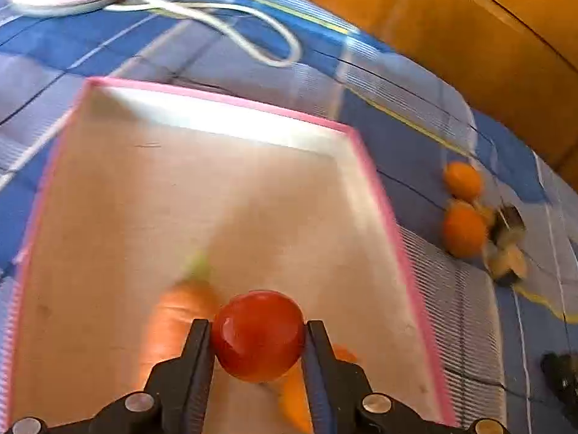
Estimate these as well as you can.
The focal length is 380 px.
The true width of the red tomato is 28 mm.
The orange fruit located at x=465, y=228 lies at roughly 254 mm from the camera.
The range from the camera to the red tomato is 107 mm.
